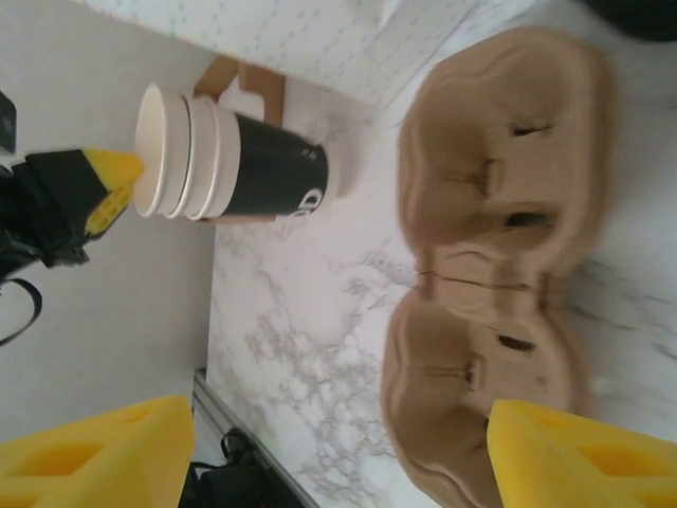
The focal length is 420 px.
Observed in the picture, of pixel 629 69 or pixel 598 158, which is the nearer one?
pixel 598 158

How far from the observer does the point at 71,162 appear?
0.28 metres

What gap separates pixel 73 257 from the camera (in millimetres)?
315

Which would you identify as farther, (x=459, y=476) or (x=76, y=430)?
(x=459, y=476)

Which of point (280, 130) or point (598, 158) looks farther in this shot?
point (280, 130)

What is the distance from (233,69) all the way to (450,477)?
0.55m

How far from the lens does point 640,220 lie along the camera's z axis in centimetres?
18.2

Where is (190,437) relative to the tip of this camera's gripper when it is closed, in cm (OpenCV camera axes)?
(-3.4, 0.5, 0.2)

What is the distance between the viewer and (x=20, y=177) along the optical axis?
27.6 cm

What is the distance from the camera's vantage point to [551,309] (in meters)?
0.17

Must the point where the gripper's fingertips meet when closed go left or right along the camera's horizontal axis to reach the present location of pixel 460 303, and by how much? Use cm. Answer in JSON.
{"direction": "right", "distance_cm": 5.7}

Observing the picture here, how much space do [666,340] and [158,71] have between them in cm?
75.2

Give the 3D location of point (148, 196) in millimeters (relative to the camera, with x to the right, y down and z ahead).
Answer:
(-128, -41, 281)

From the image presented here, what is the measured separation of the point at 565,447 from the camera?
0.223 ft

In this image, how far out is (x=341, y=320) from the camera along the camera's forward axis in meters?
0.38

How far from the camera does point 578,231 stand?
5.94 inches

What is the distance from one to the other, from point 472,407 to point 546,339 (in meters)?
0.09

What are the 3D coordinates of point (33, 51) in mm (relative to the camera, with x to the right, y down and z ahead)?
(-435, -294, 589)

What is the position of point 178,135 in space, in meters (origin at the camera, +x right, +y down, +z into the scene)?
(-0.100, -0.076, 0.259)

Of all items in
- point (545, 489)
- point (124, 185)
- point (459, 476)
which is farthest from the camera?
point (124, 185)

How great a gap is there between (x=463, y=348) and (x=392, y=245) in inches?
4.34

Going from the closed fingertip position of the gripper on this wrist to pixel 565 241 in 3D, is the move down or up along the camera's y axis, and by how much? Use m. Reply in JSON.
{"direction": "up", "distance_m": 0.042}

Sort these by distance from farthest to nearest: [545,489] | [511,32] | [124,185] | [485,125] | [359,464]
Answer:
[359,464], [124,185], [485,125], [511,32], [545,489]

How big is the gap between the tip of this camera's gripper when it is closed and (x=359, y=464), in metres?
0.28

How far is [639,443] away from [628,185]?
0.514 ft

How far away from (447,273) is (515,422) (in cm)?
12.5

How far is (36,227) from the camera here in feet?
0.92
